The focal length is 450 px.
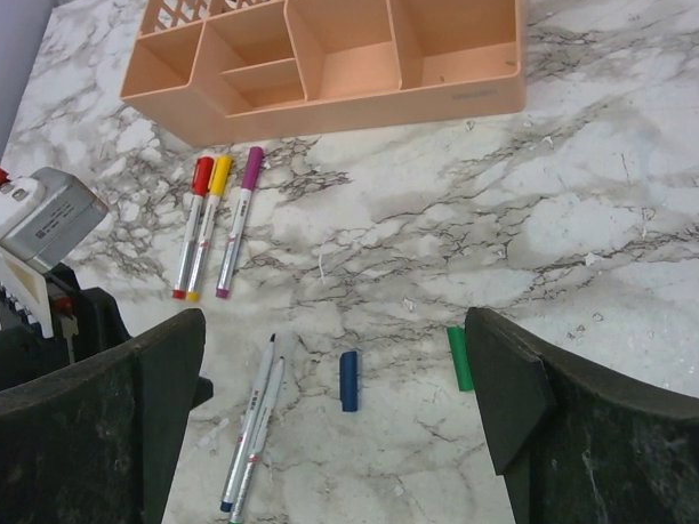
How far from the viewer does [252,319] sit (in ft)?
1.233

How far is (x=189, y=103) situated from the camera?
380 millimetres

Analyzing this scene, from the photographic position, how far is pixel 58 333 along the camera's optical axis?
0.208m

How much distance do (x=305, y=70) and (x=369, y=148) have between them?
8.0 cm

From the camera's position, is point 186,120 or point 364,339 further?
point 186,120

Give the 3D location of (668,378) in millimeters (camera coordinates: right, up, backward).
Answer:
(179, -65, -247)

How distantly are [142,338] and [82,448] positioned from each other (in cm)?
3.6

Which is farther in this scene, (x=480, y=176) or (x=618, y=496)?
(x=480, y=176)

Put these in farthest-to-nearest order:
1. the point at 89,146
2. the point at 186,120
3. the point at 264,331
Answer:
the point at 89,146
the point at 186,120
the point at 264,331

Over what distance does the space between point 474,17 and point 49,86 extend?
594 mm

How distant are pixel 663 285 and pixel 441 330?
135 millimetres

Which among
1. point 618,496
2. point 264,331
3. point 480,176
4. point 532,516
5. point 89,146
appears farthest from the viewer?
point 89,146

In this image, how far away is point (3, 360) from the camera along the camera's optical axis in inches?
8.18

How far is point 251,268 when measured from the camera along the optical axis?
1.281 ft

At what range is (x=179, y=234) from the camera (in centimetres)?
43.9

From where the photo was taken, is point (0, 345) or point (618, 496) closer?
point (618, 496)

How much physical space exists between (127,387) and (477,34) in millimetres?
347

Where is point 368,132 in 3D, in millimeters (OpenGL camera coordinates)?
(16, 108, -377)

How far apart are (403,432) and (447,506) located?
51mm

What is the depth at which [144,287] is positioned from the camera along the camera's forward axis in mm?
440

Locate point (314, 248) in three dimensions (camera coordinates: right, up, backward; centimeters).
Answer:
(-2.8, 1.1, -36.9)

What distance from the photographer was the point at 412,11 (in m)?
0.324

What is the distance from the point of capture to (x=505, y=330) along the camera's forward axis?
116 mm
